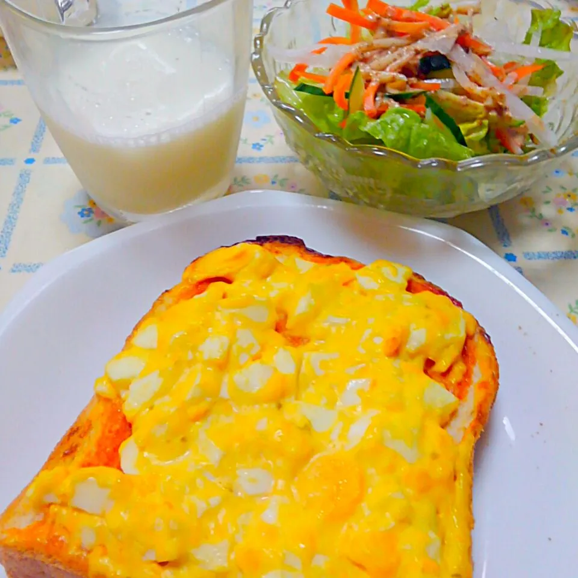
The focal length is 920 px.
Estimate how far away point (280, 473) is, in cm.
28.4
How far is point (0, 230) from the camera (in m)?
0.40
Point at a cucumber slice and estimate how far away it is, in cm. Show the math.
Location: (445, 119)
Opposite edges: (425, 94), (467, 145)
Size in the image = sqrt((467 - 425)^2 + (145 - 94)^2) = 66 px
True size: about 2.7 cm
Distance = focal length * true size / size in the image = 920 * 2.7 / 66 = 37.6 cm
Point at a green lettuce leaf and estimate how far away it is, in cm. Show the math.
Location: (378, 130)
Opposite edges: (277, 92), (472, 155)
Size in the image = sqrt((472 - 277)^2 + (155 - 92)^2) = 205 px
True size: about 8.3 cm
Distance = focal length * true size / size in the image = 920 * 8.3 / 205 = 37.2 cm
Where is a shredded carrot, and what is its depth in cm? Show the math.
Location: (351, 17)
Opposite edges: (327, 8), (377, 26)
Size in the image = sqrt((377 - 327)^2 + (26 - 8)^2) = 53 px
True size: about 2.3 cm
Distance = focal length * true size / size in the image = 920 * 2.3 / 53 = 39.9 cm
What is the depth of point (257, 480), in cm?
28.4
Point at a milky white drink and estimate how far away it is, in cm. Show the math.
Location: (149, 121)
Opposite edges: (53, 100), (236, 141)
Size in the image = sqrt((236 - 53)^2 + (141 - 100)^2) = 188 px
True size: about 7.5 cm
Distance = focal length * true size / size in the image = 920 * 7.5 / 188 = 36.7 cm
